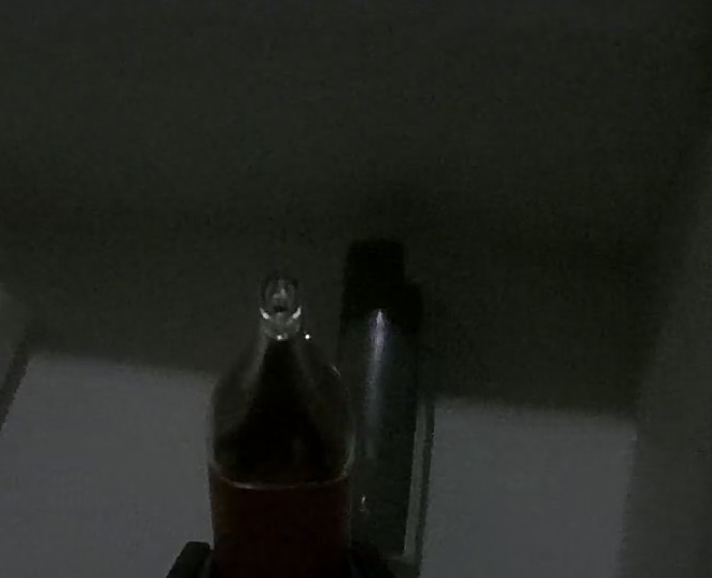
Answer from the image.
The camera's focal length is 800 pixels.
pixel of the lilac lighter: lilac lighter not found
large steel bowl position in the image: not in this picture
dark cylinder position in the image: (382, 381)
